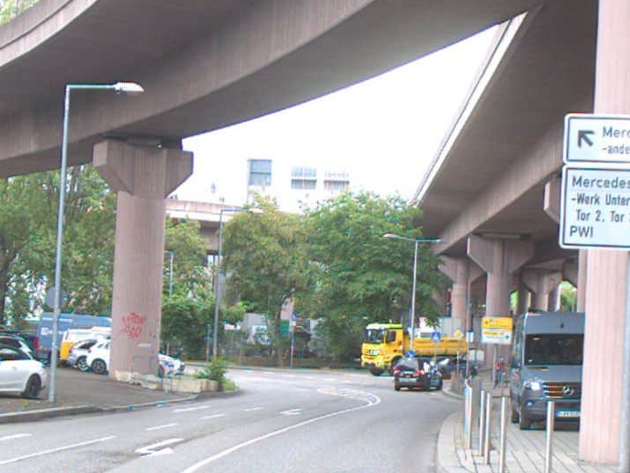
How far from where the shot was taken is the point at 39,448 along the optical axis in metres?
23.6

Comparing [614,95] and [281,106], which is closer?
[614,95]

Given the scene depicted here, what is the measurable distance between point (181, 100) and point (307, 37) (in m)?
12.2

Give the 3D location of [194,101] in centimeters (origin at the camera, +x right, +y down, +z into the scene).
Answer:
(-411, -435, 4857)

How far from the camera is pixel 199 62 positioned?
4815 centimetres

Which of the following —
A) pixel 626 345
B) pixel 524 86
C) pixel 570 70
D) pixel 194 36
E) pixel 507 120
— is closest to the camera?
pixel 626 345

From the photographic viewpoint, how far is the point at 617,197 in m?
18.1

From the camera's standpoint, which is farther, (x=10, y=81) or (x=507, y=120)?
(x=507, y=120)

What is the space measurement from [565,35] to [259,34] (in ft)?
40.2

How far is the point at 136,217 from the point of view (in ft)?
188

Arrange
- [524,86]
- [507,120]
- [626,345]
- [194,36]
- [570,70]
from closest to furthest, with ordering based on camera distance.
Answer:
[626,345]
[194,36]
[570,70]
[524,86]
[507,120]

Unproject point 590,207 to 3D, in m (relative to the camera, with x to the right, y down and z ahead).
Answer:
(3.50, -0.34, 18.07)

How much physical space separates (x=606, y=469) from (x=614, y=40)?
5.68 meters

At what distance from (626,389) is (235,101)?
30.2 m

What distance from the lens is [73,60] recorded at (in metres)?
53.5

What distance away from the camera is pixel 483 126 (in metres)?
72.6

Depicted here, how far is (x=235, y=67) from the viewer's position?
1756 inches

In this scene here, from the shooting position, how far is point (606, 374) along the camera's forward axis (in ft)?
63.8

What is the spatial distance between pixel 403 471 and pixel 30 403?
64.0ft

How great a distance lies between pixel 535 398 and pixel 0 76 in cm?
3324

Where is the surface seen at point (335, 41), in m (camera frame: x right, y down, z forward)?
(0.54, -4.85, 37.72)

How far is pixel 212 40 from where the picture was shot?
4713 cm

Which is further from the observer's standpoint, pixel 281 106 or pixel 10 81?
pixel 10 81
